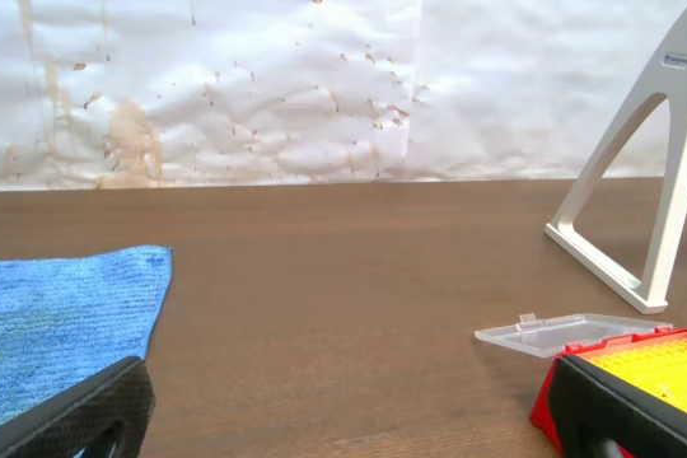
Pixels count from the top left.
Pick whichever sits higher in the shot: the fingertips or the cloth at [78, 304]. The cloth at [78, 304] is higher in the shot.
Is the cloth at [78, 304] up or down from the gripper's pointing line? Shift down.
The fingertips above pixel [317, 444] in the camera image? Yes.
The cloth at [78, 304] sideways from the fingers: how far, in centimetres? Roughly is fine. Should be 24cm to the left.
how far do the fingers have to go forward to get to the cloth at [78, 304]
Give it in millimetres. 207mm in the pointing direction.
